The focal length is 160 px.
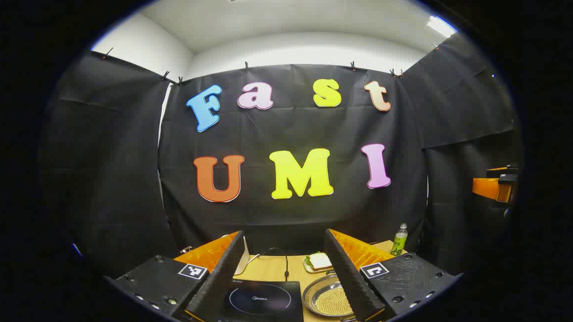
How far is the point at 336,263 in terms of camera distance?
9.6 centimetres

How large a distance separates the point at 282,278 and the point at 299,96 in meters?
1.049

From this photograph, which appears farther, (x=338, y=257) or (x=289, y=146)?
(x=289, y=146)

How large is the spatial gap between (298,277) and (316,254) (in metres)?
0.166

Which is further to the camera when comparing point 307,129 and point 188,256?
point 307,129

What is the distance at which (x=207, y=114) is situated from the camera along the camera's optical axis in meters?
0.810

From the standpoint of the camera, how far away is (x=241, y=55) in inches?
42.04

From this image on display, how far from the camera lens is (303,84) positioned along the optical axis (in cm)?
87.4

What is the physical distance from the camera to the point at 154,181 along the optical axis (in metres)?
0.650

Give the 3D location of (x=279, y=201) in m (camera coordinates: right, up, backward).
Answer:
(-0.038, -0.229, -0.776)

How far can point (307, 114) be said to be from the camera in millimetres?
846

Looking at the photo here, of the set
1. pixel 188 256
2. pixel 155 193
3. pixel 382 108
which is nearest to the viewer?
pixel 188 256

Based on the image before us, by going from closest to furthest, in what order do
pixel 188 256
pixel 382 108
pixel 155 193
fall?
1. pixel 188 256
2. pixel 155 193
3. pixel 382 108

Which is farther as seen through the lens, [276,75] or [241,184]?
[276,75]

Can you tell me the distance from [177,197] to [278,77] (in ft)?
3.328

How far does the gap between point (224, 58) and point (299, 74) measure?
0.795m

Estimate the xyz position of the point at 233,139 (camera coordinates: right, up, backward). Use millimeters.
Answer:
(-282, 132, -811)

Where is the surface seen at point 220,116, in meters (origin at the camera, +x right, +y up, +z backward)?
(-0.376, 0.294, -0.824)

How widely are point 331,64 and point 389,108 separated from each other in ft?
1.812

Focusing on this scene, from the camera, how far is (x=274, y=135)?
0.826 meters

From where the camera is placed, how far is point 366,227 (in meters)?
0.760

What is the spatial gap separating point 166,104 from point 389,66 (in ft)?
5.999

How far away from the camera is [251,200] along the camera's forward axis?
0.772m
